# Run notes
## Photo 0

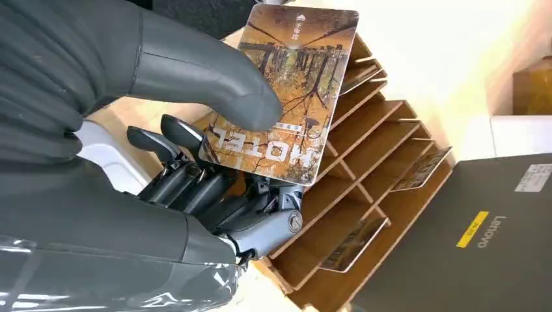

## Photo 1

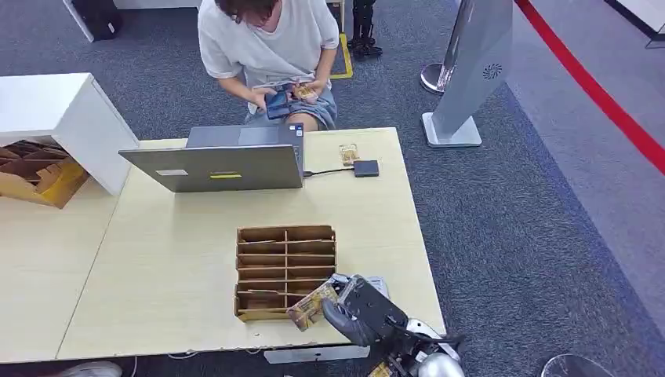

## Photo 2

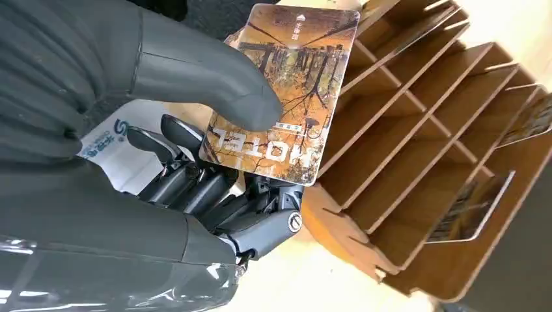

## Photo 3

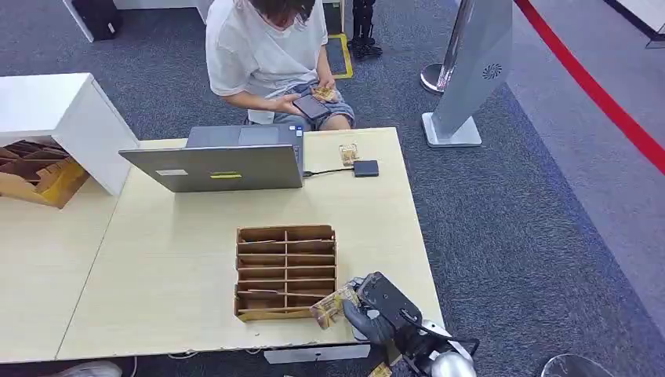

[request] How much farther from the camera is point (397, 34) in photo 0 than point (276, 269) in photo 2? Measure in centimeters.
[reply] 13 cm.
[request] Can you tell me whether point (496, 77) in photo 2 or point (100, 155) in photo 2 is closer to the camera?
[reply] Point (100, 155) in photo 2.
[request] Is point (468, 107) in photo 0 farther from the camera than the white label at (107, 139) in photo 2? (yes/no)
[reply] Yes.
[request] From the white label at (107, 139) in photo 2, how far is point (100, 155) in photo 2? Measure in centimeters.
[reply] 1 cm.
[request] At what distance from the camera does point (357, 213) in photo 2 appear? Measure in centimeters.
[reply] 19 cm.
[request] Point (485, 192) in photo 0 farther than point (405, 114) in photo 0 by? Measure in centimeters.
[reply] 14 cm.
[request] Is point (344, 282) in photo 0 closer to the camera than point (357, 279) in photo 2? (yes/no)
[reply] Yes.
